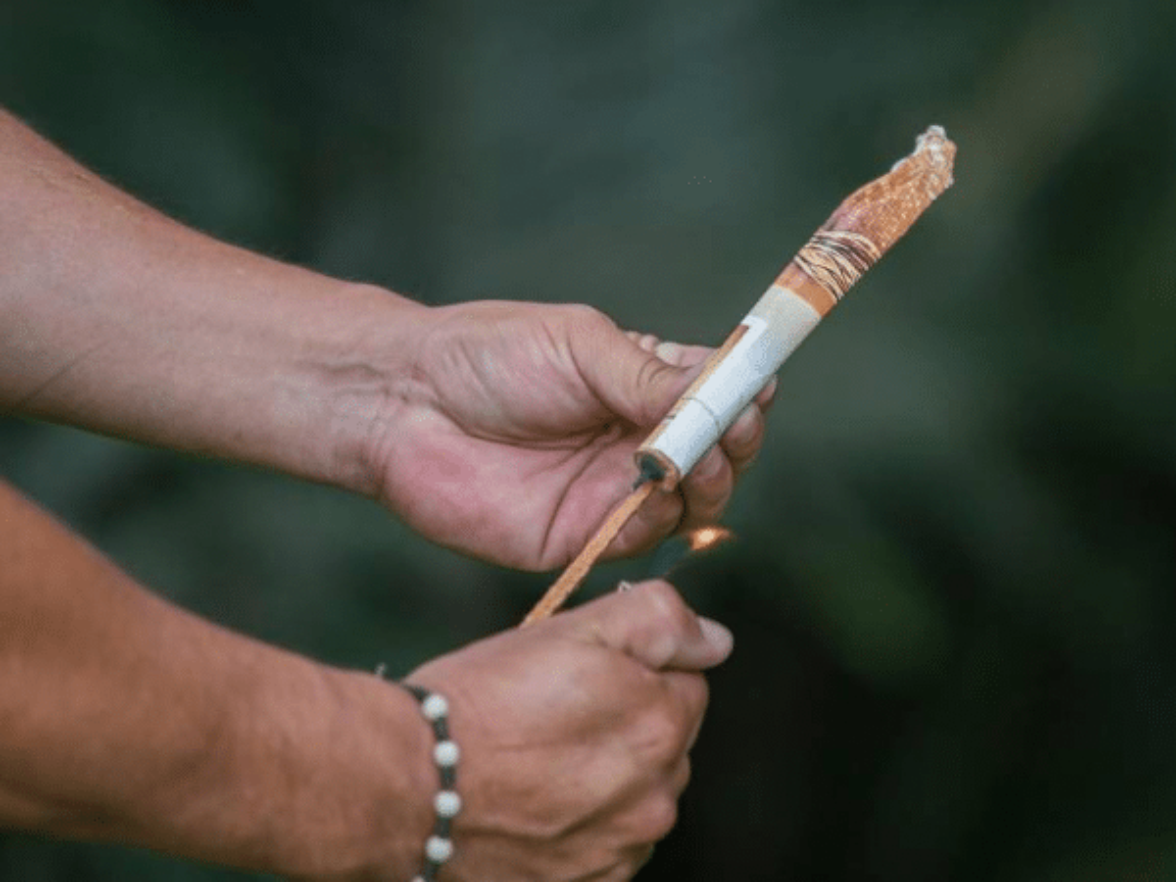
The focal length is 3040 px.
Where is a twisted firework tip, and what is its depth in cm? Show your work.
Position in the image: (877, 216)
Opposite edges: (810, 279), (953, 144)
Size in pixels = √((953 − 810)² + (279 − 144)²) = 197 px
Actual size ≈ 6.2 cm
Distance from the camera = focal length × actual size / size in pixels = 3040 × 6.2 / 197 = 95.7 cm
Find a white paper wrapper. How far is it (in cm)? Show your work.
Position in the image: (734, 379)
Opposite edges: (667, 459), (802, 298)
Size in pixels = √((802 − 667)² + (459 − 298)²) = 210 px
Actual size ≈ 6.4 cm
Distance from the camera = focal length × actual size / size in pixels = 3040 × 6.4 / 210 = 92.6 cm
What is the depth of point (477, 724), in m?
0.873
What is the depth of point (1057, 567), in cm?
110.3
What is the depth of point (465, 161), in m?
1.181
